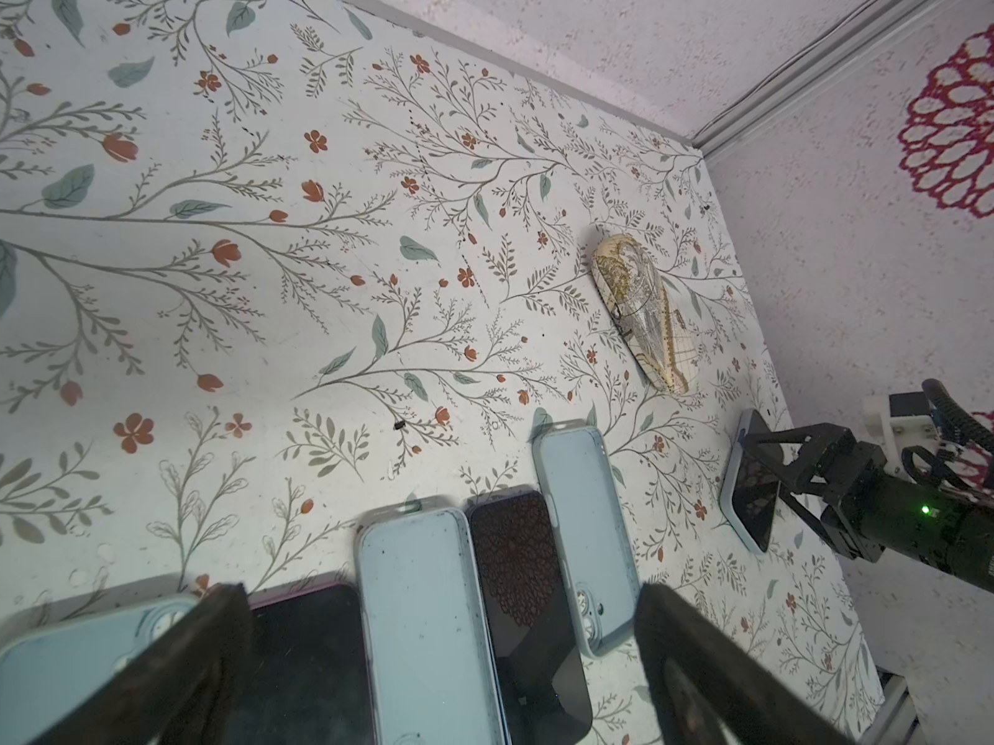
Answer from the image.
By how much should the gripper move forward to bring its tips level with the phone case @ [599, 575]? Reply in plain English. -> 15.1 centimetres or so.
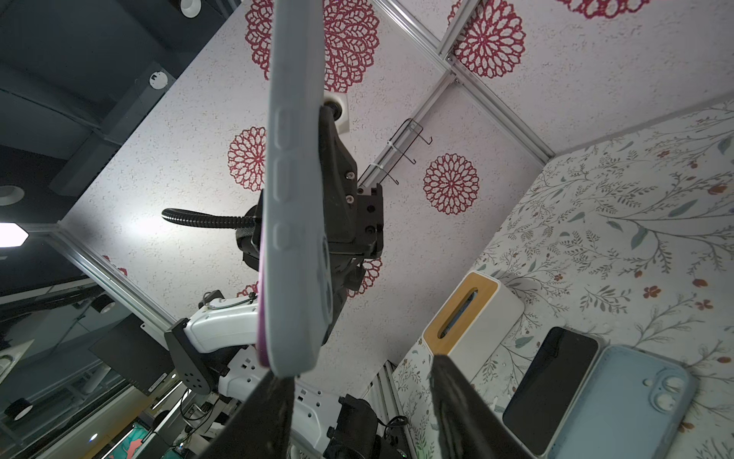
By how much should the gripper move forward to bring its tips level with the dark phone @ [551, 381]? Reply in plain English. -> 15.1 centimetres or so.
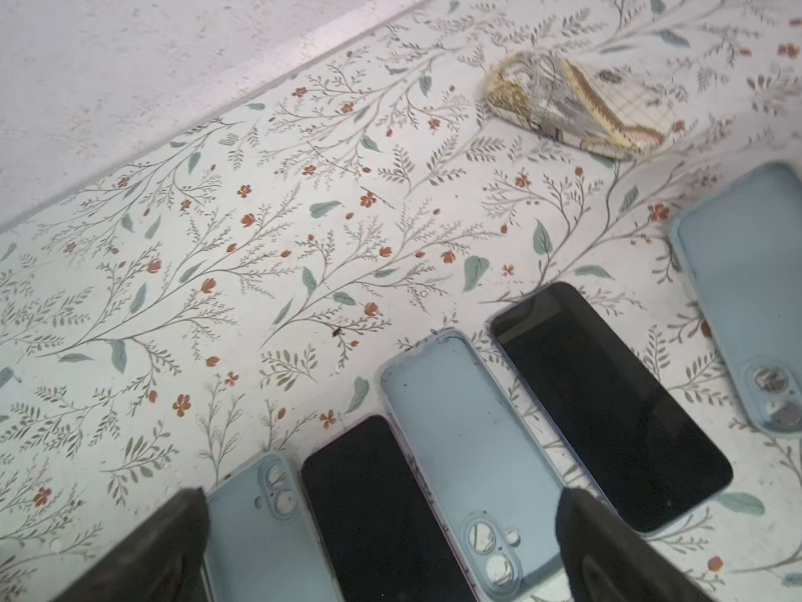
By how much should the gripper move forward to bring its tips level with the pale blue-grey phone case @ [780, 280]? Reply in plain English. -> 16.5 centimetres or so.
